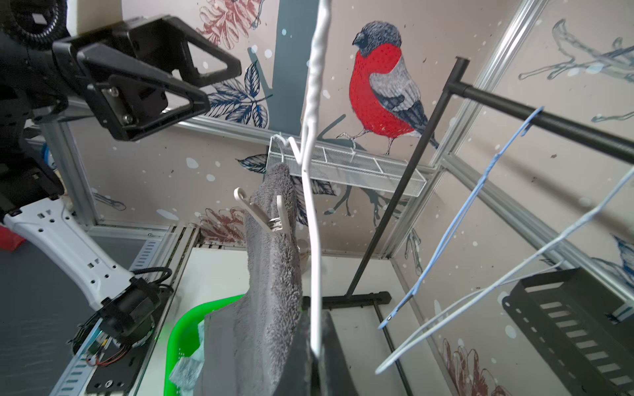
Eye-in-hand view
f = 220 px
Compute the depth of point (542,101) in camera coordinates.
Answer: 48.8 centimetres
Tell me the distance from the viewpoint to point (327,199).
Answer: 76.8 centimetres
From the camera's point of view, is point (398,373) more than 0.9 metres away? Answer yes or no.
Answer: no
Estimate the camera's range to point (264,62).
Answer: 52.4 centimetres
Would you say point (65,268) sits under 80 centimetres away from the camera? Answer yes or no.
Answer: yes
